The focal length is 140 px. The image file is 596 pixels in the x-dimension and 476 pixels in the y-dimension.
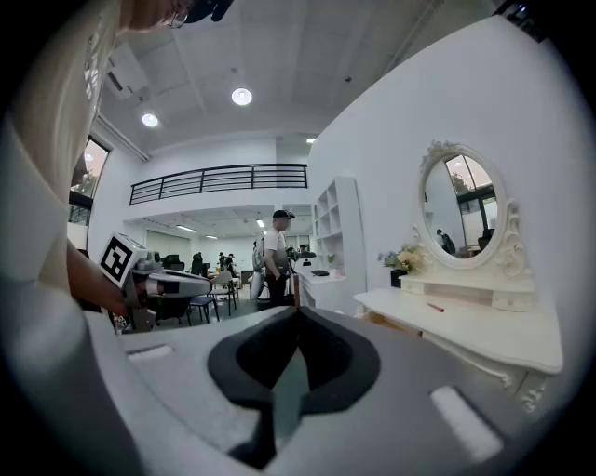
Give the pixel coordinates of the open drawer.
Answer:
(385, 319)

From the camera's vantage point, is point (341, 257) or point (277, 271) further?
point (341, 257)

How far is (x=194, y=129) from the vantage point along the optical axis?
3.115 m

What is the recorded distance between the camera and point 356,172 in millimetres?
1567

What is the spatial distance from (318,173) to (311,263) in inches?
79.67

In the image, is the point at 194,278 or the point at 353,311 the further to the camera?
the point at 353,311

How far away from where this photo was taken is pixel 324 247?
2.160 m

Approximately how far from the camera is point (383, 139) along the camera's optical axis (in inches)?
40.24

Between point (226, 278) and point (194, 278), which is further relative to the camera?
point (226, 278)

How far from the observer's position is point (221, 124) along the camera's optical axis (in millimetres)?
3232

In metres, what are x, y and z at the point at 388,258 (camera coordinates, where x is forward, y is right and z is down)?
(1.005, 0.729, 0.172)

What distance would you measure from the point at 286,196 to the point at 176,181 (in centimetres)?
349.2

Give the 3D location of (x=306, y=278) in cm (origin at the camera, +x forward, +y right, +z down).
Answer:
(170.6, 11.5, 51.1)

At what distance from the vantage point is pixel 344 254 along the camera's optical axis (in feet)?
4.848

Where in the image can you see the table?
(466, 325)

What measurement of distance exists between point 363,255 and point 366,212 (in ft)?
1.579

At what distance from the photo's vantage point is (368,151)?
49.91 inches

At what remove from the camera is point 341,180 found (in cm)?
158.9

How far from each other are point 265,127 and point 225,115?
50.28 inches
